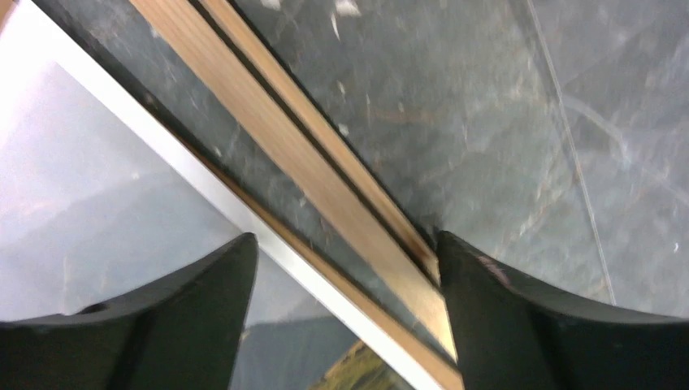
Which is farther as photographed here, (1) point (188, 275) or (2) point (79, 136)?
(2) point (79, 136)

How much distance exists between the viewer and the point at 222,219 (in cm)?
15.8

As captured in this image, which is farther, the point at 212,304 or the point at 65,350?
the point at 212,304

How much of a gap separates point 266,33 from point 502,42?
0.262ft

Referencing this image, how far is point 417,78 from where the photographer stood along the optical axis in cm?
12.3

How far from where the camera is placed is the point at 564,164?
131 mm

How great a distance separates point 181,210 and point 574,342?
0.15m

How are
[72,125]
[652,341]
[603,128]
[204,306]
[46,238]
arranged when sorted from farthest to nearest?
[46,238] > [72,125] > [603,128] > [204,306] > [652,341]

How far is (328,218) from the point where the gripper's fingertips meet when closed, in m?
0.01

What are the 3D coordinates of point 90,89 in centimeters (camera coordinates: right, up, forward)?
(-10.2, 4.2, 13.7)

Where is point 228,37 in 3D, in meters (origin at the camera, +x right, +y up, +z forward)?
(-0.042, 0.055, 0.122)

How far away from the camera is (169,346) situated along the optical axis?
73 millimetres

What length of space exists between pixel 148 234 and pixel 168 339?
0.367ft

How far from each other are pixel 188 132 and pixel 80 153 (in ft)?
0.17

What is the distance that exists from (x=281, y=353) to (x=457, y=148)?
0.14 m

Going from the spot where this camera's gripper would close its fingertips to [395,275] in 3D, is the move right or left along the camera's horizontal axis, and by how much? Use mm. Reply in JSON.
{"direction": "right", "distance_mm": 22}

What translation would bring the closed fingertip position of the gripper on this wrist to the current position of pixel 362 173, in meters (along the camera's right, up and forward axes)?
(0.007, 0.028, -0.010)

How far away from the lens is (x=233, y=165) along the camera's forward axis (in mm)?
147

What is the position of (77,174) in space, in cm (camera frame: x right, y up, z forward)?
(-12.2, 1.0, 15.6)

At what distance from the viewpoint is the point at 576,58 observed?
4.53 inches

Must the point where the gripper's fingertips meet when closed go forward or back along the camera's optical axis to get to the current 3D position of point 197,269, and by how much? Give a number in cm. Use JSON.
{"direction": "back", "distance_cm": 4.9}

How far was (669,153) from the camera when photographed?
0.12m

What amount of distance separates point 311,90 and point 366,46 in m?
0.03

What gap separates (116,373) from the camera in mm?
58

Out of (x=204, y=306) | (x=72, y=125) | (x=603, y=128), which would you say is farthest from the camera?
(x=72, y=125)

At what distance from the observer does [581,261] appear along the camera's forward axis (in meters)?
0.15

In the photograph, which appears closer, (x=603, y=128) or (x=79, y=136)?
(x=603, y=128)
